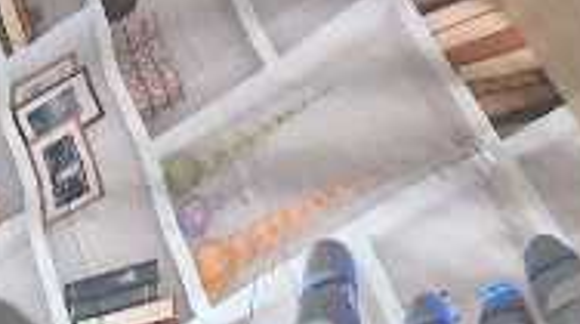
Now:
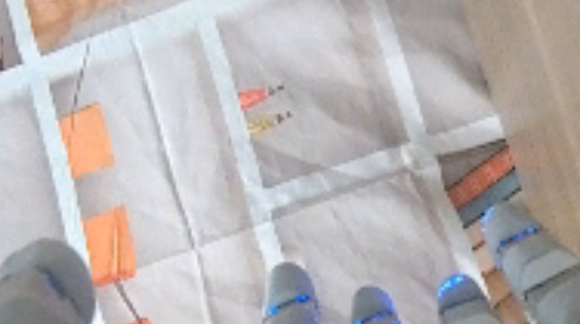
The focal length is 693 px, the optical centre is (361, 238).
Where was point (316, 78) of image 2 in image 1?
[476, 277]
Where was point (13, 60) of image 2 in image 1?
[187, 315]
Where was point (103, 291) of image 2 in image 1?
out of view
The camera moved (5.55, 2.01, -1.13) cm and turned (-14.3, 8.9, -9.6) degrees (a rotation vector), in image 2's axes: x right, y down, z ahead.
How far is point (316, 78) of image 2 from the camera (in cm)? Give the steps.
In image 1: (476, 277)
Lens distortion: small, but non-square pixels can throw off triangulation
Estimated depth: about 61.1 cm
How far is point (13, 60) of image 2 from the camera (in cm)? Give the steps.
In image 1: (187, 315)
Lens distortion: small, but non-square pixels can throw off triangulation
Estimated depth: about 62.6 cm
